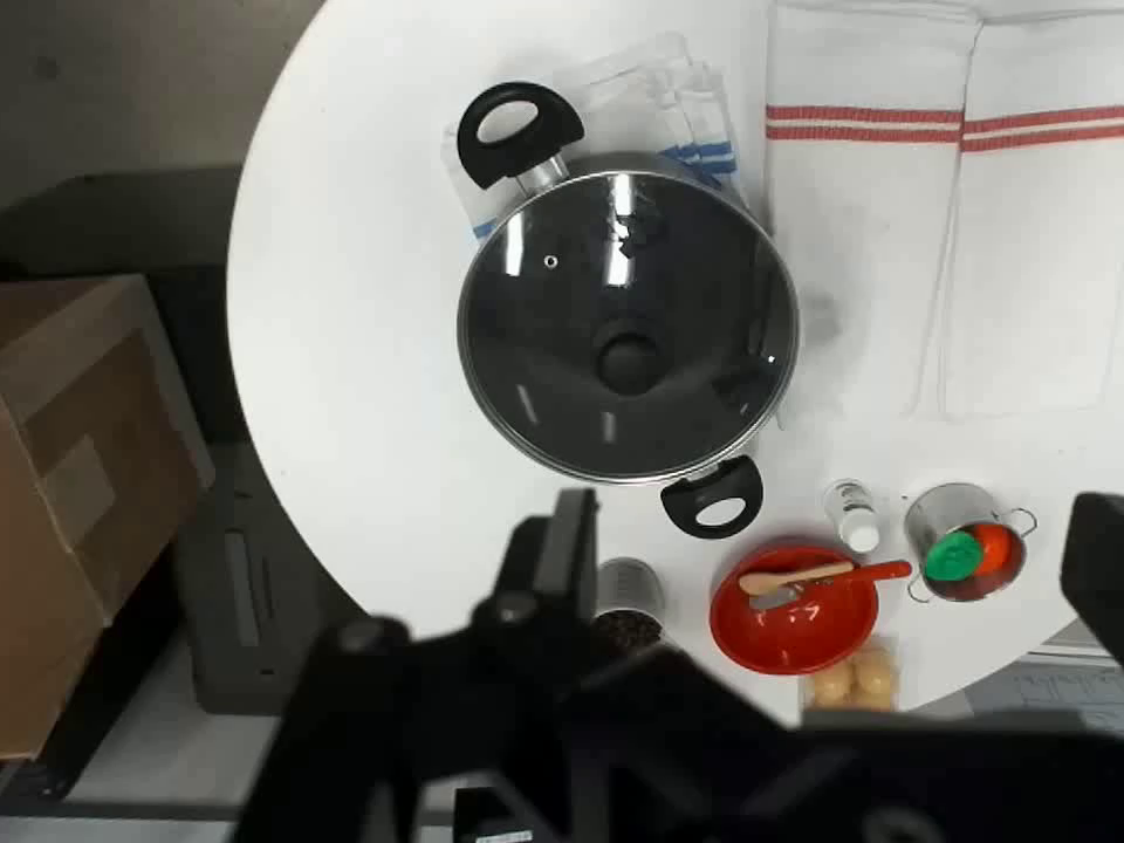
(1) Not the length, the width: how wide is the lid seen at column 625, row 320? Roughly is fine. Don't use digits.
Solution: twenty-four centimetres
